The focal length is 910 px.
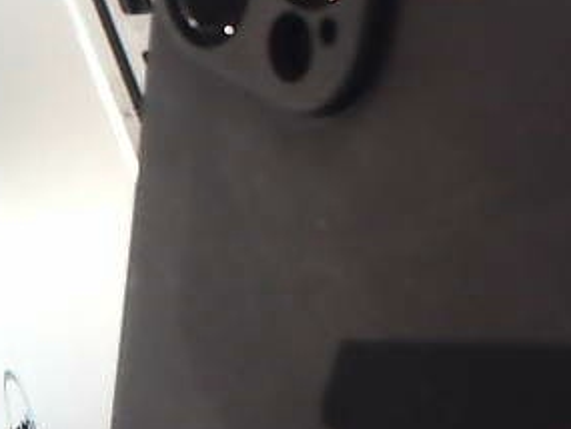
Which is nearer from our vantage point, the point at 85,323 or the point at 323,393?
the point at 323,393

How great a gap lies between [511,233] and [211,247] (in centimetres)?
5.1

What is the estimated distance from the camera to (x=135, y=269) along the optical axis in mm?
143

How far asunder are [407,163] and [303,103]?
1.4 centimetres

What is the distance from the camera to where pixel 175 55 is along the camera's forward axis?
0.401 ft

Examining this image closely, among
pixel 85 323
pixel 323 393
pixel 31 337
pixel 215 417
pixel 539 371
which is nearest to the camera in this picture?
pixel 539 371

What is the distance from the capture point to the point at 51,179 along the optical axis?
8.03 inches

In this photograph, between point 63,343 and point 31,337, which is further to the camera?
point 31,337

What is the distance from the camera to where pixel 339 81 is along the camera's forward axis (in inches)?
3.66

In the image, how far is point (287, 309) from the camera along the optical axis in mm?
112

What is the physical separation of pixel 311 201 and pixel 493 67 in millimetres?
31

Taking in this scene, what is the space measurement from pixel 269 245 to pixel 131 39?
0.071 meters

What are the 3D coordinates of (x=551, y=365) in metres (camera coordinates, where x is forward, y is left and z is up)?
(0.082, -0.024, -0.014)

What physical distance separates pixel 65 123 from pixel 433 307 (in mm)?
113

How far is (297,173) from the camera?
0.106 metres

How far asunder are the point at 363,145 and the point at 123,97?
0.077 m

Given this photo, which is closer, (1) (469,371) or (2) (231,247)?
(1) (469,371)

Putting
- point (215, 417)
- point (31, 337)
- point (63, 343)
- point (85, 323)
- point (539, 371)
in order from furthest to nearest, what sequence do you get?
1. point (31, 337)
2. point (63, 343)
3. point (85, 323)
4. point (215, 417)
5. point (539, 371)

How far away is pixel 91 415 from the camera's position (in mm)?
218

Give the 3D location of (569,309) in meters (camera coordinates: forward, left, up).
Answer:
(0.079, -0.025, -0.009)

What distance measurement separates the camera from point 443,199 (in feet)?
0.290

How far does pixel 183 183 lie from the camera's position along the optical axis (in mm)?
126

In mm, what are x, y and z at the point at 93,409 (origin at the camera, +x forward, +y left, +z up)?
(215, 42, -43)
